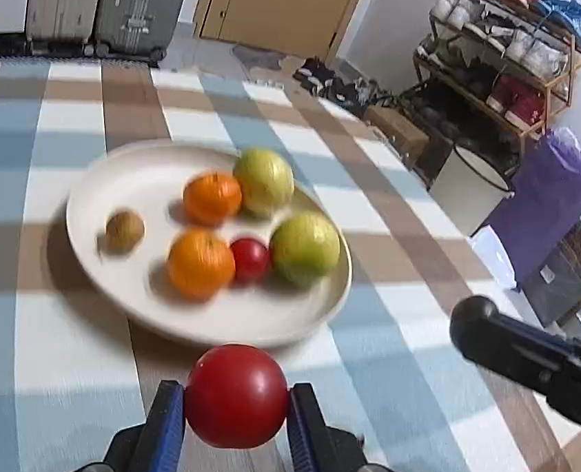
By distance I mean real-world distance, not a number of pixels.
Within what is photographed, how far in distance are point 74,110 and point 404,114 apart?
1.664 meters

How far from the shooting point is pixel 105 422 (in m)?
0.176

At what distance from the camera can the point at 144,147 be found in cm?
31.5

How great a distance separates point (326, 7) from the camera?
234.0 cm

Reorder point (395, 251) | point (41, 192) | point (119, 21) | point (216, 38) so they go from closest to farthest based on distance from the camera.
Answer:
point (41, 192) < point (395, 251) < point (119, 21) < point (216, 38)

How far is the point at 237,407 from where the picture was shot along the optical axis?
0.108 meters

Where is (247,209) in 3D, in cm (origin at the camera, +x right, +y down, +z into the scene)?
(-3.5, -2.1, 34.0)

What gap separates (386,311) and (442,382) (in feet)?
0.234

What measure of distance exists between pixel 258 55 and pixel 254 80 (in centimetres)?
45.1

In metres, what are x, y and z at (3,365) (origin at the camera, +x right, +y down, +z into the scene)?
(-0.145, 0.063, 0.172)

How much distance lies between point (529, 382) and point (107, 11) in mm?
1846

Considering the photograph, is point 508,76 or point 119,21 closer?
point 508,76

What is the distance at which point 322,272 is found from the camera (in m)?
0.279

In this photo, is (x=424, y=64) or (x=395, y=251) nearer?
(x=395, y=251)

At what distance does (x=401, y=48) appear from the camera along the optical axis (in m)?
2.179

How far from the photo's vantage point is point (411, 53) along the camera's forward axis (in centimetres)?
211.6

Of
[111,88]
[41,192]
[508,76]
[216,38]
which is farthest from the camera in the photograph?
[216,38]

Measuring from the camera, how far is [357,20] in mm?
2449

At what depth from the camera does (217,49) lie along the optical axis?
2108mm

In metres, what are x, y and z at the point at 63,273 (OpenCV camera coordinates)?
(-0.137, 0.021, 0.231)

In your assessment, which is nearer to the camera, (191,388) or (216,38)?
(191,388)

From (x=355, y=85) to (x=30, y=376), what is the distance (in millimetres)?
2085

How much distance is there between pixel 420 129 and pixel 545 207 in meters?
0.659
